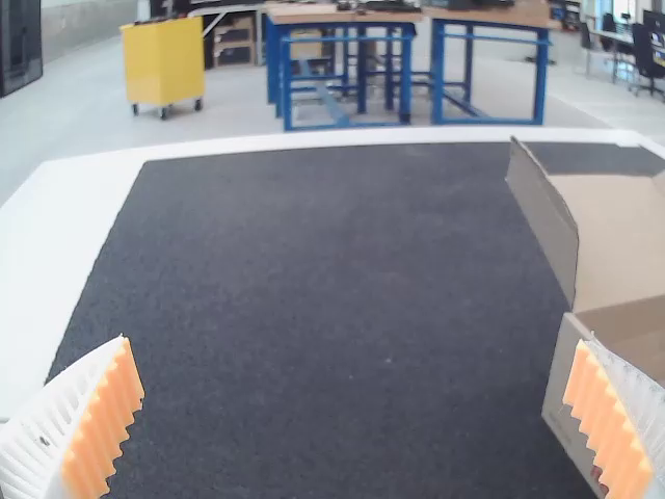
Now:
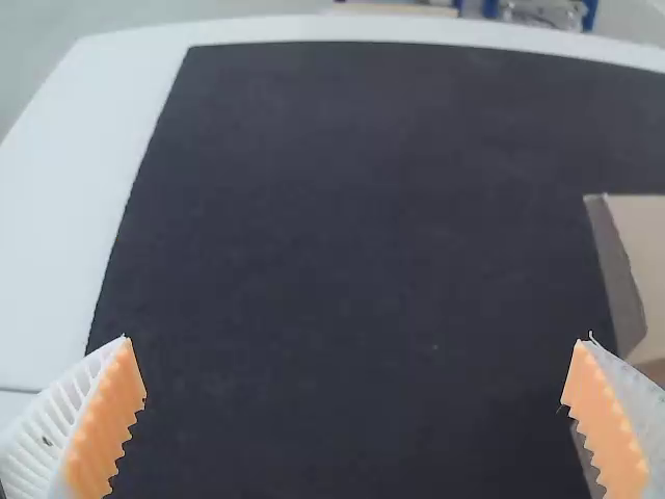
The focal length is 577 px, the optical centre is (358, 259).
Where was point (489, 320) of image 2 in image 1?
[443, 329]
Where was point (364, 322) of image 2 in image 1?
[316, 340]
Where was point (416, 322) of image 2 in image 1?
[368, 336]
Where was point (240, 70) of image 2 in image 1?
[193, 175]
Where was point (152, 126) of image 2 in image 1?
[113, 219]
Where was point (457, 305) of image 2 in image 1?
[409, 320]
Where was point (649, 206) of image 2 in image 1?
[575, 176]
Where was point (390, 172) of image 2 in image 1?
[335, 233]
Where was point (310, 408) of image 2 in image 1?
[265, 409]
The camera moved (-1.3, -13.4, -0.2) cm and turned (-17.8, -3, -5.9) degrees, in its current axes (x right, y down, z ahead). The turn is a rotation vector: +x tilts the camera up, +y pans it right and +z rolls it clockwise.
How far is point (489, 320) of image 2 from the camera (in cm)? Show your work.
In image 1: (443, 329)
Lens distortion: small
With the camera's turn undone = (443, 329) rotated by (17.8, 3, 5.9) degrees = (477, 158)
Shift in y = 158 - 320 = -162 px
Pixels from centre = 158 - 259 = -101 px
Depth = (focal length * move down - pixels from centre * move ahead) / shift = (577 * (-13.4) - (-101) * (-0.2)) / (-162) = (-7731.8 - 20.2) / (-162) = -7752 / (-162) = 47.9 cm
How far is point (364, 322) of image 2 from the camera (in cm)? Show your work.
In image 1: (316, 340)
Lens distortion: small
With the camera's turn undone = (316, 340) rotated by (17.8, 3, 5.9) degrees = (348, 156)
Shift in y = 156 - 322 = -166 px
Pixels from centre = 156 - 259 = -103 px
Depth = (focal length * move down - pixels from centre * move ahead) / shift = (577 * (-13.4) - (-103) * (-0.2)) / (-166) = (-7731.8 - 20.6) / (-166) = -7752.4 / (-166) = 46.7 cm
